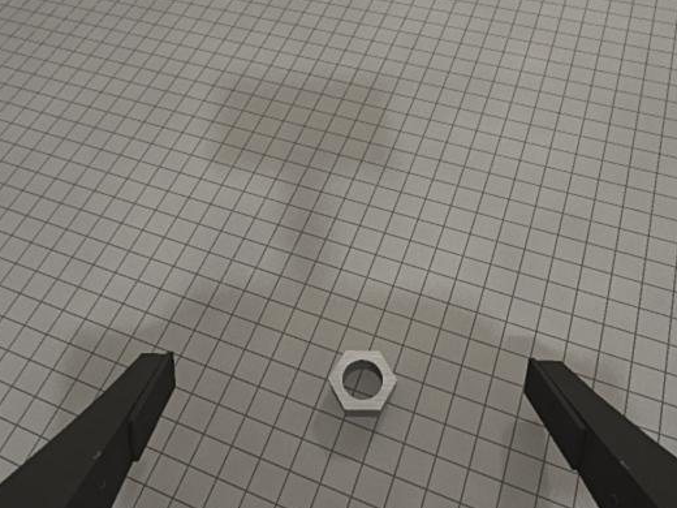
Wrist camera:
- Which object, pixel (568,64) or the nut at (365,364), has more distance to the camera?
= pixel (568,64)
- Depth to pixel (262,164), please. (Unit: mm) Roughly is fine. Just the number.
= 197
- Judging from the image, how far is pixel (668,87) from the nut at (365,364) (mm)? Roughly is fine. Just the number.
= 155
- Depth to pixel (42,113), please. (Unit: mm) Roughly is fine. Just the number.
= 216
